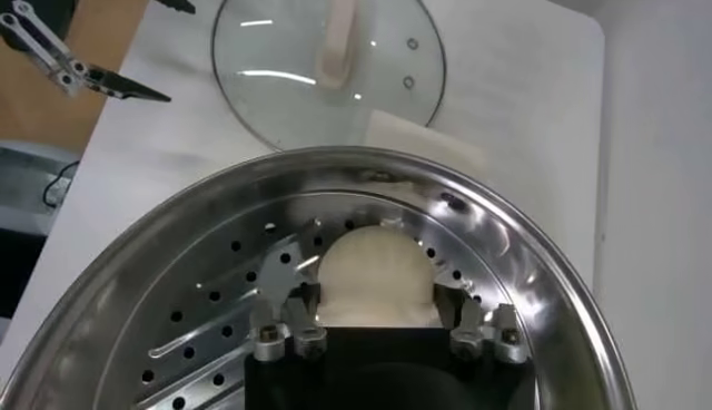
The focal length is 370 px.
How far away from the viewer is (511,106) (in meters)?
0.477

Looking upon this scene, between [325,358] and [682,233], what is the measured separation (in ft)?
1.354

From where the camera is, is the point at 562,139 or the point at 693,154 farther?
the point at 562,139

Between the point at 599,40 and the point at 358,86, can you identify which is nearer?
the point at 358,86

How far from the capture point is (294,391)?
12.5cm

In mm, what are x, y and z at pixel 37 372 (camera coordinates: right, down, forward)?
(-162, 83, 182)

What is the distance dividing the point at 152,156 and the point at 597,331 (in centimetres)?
41.2

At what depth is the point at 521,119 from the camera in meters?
0.476

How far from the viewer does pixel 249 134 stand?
15.92 inches

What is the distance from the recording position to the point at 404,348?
0.149 m

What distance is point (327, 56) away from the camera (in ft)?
1.241

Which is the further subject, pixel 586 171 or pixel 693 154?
pixel 586 171

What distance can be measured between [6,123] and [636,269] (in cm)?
148.1

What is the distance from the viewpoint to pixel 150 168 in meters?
0.379

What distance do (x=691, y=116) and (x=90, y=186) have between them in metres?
0.635

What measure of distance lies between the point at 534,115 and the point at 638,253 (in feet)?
0.676

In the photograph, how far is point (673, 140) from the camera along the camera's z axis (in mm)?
401

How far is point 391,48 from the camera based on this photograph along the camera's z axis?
0.456m

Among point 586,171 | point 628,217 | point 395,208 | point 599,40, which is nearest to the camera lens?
point 395,208

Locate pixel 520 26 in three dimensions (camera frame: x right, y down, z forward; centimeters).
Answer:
(22.5, -25.3, 50.8)

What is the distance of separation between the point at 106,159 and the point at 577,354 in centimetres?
44.1

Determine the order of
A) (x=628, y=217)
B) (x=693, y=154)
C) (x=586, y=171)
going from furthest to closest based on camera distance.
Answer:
(x=586, y=171)
(x=628, y=217)
(x=693, y=154)

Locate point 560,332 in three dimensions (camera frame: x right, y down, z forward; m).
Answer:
(0.115, 0.073, 0.209)
